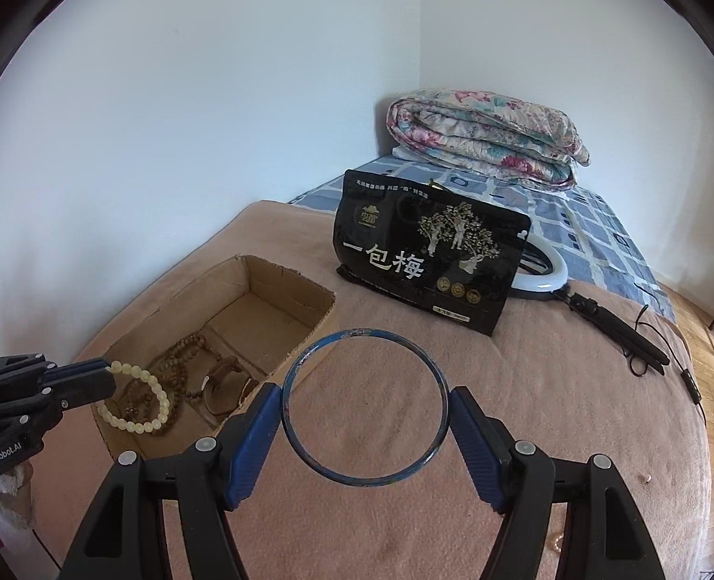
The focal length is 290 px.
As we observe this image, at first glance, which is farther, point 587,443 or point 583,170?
point 583,170

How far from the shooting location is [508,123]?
0.745 meters

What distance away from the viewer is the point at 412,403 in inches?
10.08

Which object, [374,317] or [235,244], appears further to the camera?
[235,244]

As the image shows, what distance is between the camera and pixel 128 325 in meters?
0.335

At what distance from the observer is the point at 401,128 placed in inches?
36.29

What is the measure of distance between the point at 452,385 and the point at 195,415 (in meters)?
0.259

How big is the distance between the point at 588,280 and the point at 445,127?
2.338ft

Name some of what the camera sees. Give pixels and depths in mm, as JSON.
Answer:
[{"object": "cardboard box", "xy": [285, 309], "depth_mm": 346}, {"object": "black bag", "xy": [431, 261], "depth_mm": 331}, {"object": "blanket", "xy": [549, 384], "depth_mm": 261}]

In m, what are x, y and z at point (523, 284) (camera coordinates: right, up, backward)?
(0.230, 0.012, -0.357)

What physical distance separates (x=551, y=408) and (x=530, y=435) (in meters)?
0.045

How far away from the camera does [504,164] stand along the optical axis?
85.3 centimetres

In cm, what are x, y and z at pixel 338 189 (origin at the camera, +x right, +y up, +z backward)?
(-4.9, 26.8, -74.5)

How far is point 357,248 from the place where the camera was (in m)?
0.368

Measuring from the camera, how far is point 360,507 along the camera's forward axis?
18.1 cm

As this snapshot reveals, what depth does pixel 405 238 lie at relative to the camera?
338mm

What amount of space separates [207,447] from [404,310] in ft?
1.016

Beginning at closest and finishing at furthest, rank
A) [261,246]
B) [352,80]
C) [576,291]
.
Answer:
[576,291], [261,246], [352,80]
